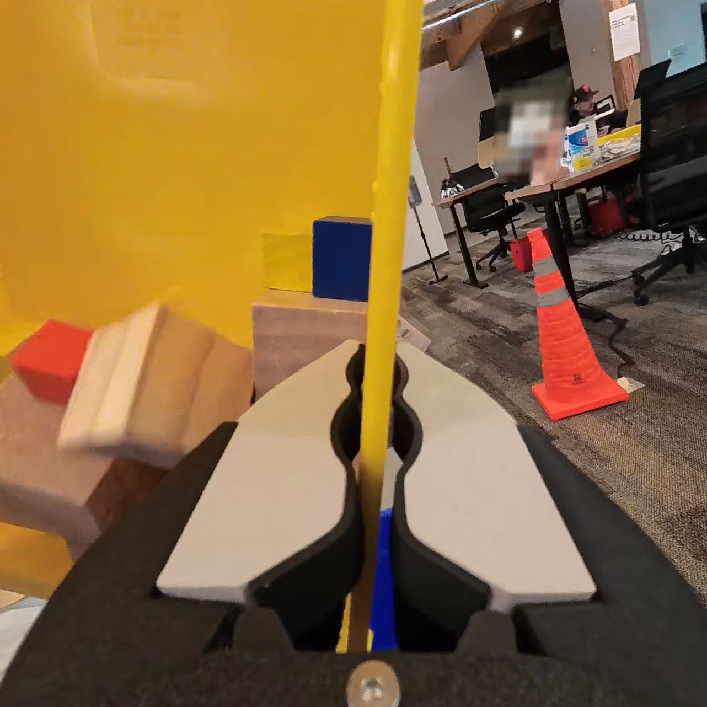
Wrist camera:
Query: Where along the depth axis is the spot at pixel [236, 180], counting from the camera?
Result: roughly 17 cm
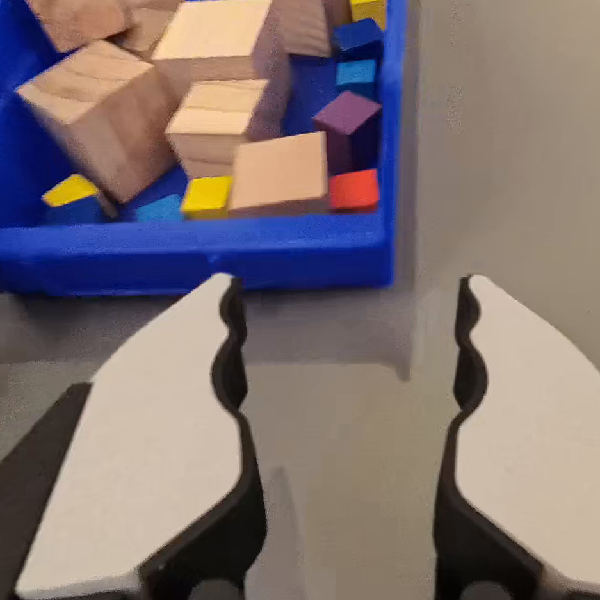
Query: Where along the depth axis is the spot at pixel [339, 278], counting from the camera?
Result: roughly 20 cm
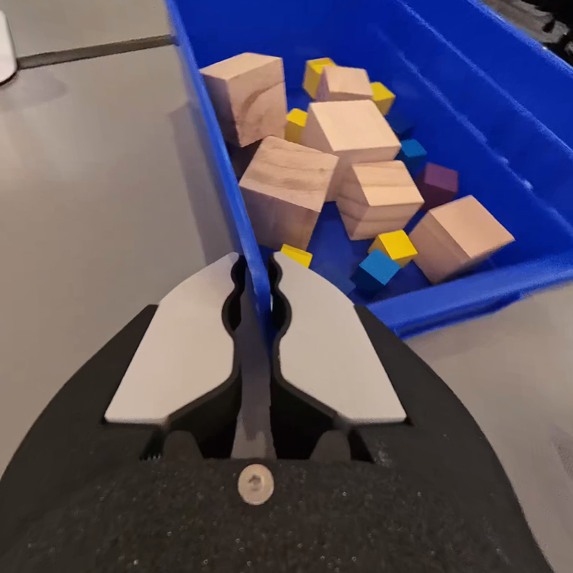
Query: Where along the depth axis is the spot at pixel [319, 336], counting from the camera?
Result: roughly 8 cm
